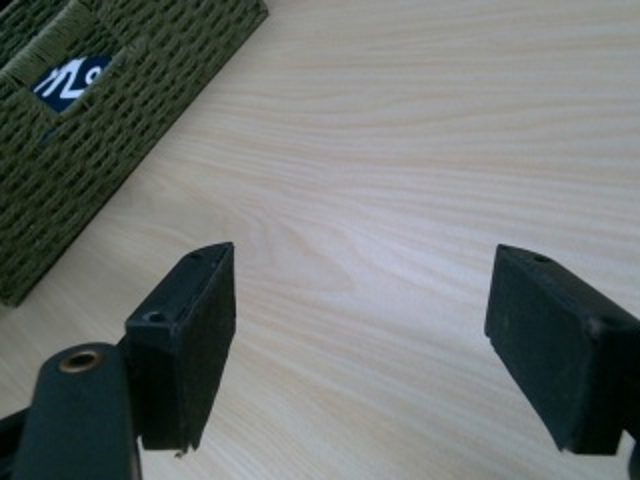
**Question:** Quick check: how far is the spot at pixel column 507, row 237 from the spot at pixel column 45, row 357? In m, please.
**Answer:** 0.314 m

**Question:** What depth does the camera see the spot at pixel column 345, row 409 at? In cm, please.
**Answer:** 18.9 cm

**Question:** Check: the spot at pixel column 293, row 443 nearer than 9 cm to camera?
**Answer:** Nope

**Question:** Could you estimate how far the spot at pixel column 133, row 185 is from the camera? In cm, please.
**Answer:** 38.9 cm

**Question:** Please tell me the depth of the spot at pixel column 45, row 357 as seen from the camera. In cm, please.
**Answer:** 30.8 cm

